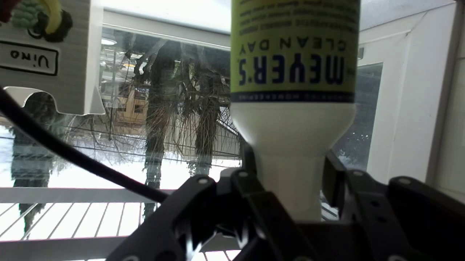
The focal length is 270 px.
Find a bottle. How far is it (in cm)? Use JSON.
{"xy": [294, 36], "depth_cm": 11.1}
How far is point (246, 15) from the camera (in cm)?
12.0
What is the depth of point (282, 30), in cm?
11.2
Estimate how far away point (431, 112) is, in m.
0.316
